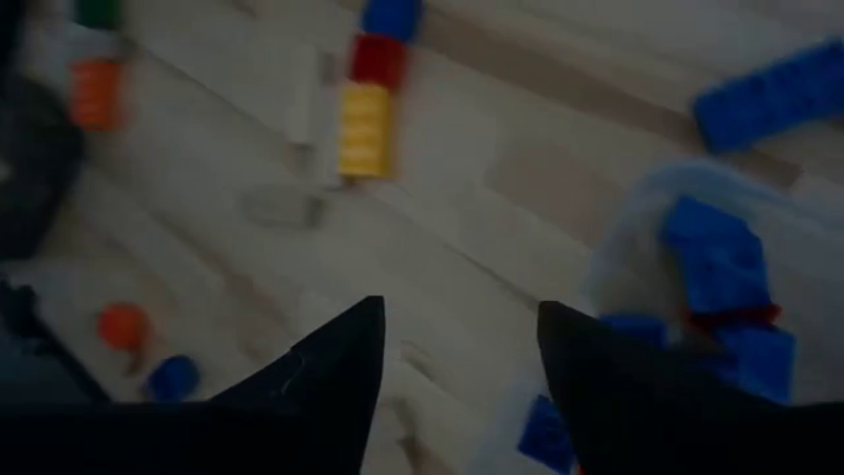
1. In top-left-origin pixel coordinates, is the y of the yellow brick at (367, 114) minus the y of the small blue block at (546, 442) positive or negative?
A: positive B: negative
B
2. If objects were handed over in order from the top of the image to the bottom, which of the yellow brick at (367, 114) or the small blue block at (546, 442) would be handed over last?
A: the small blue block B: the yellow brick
A
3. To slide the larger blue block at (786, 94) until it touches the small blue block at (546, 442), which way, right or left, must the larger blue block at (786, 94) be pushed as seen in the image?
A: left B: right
A
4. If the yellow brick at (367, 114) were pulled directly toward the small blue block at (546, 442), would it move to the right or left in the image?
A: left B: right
B
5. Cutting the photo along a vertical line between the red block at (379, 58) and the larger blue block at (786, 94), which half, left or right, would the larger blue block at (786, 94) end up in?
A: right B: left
A
